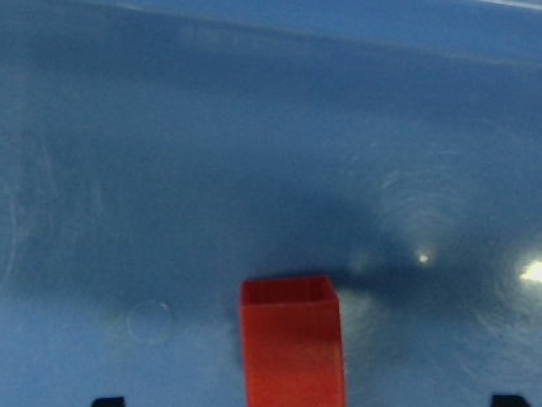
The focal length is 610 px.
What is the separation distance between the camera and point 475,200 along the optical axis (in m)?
0.22

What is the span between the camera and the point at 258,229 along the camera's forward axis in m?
0.22

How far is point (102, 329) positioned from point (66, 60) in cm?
9.6

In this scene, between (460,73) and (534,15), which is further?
(460,73)

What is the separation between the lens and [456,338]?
22.4cm

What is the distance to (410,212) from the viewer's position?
8.59 inches

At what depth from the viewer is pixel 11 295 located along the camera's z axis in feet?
0.71

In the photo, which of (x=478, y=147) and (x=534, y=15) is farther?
(x=478, y=147)

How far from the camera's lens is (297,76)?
211mm

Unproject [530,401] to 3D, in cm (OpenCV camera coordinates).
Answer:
(9.7, 7.4, 22.9)

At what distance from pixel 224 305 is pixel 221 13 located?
0.337 ft

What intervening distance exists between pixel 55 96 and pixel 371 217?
119 millimetres

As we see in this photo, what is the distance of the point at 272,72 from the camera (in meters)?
0.21

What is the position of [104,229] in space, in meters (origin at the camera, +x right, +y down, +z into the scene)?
(-0.059, 0.009, 0.215)

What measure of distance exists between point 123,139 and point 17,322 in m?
0.08

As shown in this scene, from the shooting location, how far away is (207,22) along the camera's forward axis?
0.21m

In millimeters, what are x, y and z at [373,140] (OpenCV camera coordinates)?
(36, -22, 214)

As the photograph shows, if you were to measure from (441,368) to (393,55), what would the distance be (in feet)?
0.38

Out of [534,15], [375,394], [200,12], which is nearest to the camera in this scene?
[534,15]

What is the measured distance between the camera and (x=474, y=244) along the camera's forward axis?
0.723 feet

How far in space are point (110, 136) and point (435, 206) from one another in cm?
11.8

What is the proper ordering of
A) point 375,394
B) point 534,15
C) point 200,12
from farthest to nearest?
point 375,394, point 200,12, point 534,15
